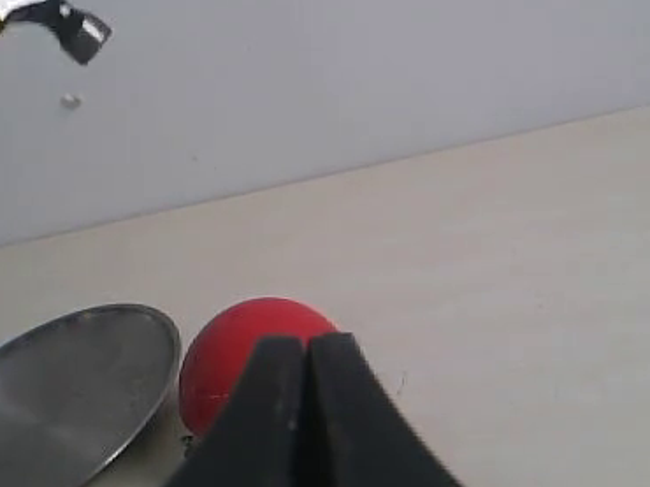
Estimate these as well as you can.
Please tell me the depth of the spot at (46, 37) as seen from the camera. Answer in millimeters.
It's 707 millimeters away.
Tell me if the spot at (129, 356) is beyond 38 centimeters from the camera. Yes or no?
Yes.
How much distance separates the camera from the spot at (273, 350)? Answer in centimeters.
11.1 centimeters from the camera.
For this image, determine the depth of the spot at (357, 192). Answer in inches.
Maybe 27.1 inches.
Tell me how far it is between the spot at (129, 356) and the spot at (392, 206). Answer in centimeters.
It's about 21.8 centimeters.
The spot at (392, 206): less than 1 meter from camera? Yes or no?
Yes.
